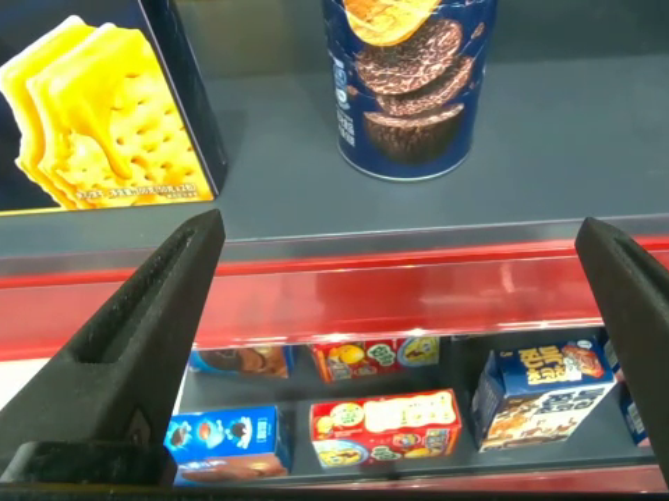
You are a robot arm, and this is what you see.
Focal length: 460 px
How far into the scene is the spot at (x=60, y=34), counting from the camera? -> 6.1 in.
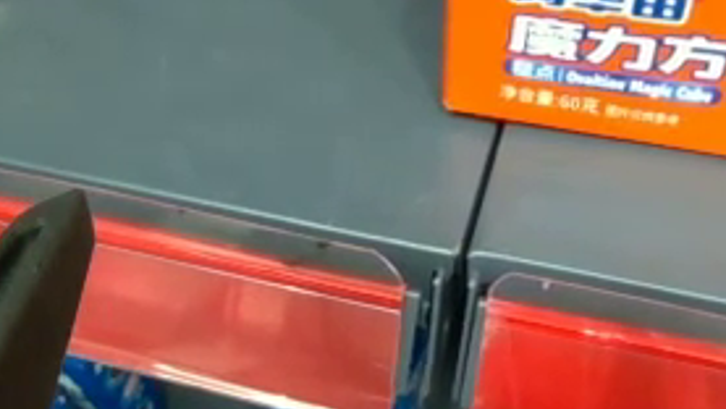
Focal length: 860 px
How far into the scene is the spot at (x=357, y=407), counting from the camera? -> 8.4 in.
